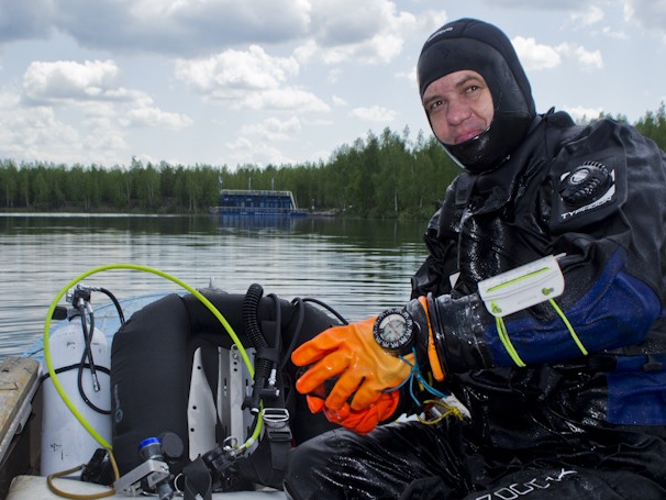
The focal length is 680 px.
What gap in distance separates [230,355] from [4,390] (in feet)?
4.66

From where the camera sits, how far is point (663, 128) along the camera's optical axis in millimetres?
79403

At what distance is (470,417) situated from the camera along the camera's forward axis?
2701mm

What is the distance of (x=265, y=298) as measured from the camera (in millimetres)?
4423

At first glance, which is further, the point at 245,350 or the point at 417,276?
the point at 245,350

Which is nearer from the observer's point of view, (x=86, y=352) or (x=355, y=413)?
(x=355, y=413)

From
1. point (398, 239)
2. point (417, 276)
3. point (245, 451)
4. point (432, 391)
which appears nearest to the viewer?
point (432, 391)

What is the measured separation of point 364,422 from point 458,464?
0.50 metres

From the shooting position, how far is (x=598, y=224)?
2.02 m

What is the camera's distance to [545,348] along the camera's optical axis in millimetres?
1924

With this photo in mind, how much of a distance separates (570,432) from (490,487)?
12.9 inches

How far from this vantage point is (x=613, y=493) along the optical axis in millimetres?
1922

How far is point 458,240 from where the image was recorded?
276 centimetres

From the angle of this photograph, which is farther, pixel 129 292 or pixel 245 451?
pixel 129 292

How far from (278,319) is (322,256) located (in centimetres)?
2029

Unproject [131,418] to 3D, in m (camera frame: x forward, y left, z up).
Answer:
(3.67, 1.10, -0.92)

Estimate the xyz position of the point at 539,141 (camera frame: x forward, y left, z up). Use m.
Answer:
(2.56, -0.77, 0.41)

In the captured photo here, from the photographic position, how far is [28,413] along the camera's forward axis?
411 centimetres

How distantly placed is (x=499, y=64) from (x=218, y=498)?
234 centimetres

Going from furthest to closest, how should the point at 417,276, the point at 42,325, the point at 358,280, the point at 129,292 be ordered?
the point at 358,280
the point at 129,292
the point at 42,325
the point at 417,276

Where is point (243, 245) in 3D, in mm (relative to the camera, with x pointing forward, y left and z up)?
(31242, 4155, 204)

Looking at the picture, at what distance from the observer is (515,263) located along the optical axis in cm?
243

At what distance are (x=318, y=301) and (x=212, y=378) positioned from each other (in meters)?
0.89
